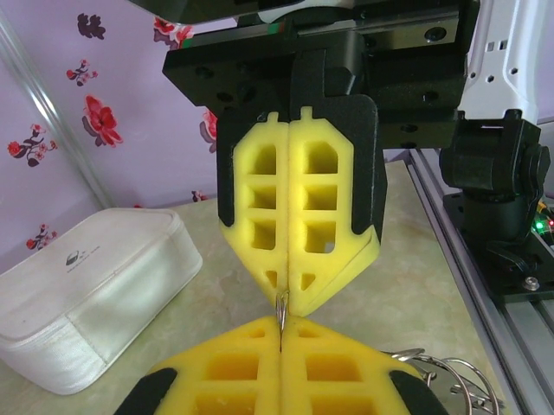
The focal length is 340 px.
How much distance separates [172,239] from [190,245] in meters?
0.039

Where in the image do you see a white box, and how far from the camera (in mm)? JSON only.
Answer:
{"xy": [96, 298], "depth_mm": 387}

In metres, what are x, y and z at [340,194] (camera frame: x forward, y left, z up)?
(0.099, -0.019, 0.004)

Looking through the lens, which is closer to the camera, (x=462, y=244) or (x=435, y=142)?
(x=435, y=142)

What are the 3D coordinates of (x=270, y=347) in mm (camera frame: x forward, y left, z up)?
(72, 1, -30)

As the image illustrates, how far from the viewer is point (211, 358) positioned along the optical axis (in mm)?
70

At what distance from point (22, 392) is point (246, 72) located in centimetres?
50.0

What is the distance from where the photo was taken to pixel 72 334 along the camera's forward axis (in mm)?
366

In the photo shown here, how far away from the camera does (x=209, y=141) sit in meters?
0.745

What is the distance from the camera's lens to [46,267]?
476 millimetres

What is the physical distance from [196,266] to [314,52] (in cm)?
45.7

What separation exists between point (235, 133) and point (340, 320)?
0.304m

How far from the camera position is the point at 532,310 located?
0.311m

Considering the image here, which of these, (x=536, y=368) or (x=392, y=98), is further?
(x=536, y=368)

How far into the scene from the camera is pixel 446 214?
18.19 inches

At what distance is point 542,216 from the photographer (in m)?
0.406

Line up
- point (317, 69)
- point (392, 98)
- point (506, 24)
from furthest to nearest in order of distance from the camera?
1. point (506, 24)
2. point (392, 98)
3. point (317, 69)

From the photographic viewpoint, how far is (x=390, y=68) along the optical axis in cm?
12.1
